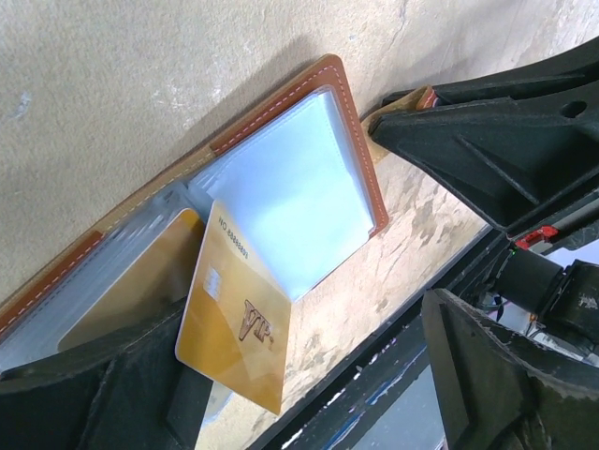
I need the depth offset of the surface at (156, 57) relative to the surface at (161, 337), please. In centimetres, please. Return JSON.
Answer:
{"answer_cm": 2.1}
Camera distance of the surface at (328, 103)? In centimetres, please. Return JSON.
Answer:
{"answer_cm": 15.1}
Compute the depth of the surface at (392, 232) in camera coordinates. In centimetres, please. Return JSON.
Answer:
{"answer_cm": 26.6}
